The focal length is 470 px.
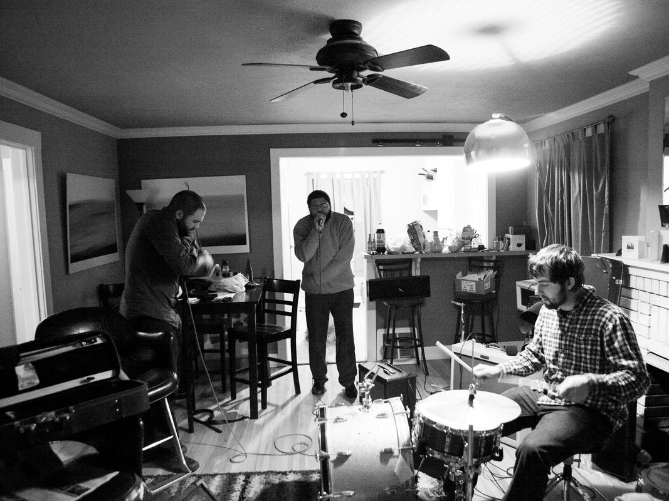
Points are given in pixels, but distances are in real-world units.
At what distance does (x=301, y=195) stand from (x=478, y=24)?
4.46 metres

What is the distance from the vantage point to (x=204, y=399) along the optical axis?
378 centimetres

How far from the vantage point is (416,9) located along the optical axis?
207cm

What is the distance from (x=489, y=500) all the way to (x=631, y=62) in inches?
105

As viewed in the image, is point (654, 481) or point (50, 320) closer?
point (654, 481)

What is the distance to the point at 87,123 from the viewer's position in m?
4.08

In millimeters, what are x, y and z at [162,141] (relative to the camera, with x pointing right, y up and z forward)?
(-1741, 1100, 4762)

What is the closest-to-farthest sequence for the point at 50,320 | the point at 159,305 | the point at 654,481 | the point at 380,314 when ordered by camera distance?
the point at 654,481, the point at 50,320, the point at 159,305, the point at 380,314

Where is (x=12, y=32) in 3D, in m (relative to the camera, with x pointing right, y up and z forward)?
(-1.51, 1.03, 2.23)

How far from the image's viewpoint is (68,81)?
3010 millimetres

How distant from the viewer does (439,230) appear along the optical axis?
6486mm

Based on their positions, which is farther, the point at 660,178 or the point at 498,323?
the point at 498,323

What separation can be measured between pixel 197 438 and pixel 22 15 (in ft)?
8.31

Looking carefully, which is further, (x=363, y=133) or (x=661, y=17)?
(x=363, y=133)

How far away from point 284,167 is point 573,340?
143 inches

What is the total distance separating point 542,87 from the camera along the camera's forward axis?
3.39m

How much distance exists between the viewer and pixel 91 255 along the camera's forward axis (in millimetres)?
4078

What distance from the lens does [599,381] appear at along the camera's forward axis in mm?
1840

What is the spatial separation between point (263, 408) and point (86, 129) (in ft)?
9.31

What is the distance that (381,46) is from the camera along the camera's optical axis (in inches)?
101

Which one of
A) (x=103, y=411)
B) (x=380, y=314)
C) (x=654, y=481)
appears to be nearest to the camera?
(x=103, y=411)

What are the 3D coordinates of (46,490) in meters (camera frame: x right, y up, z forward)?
(-0.84, -0.70, 1.39)

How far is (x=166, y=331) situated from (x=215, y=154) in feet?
8.62
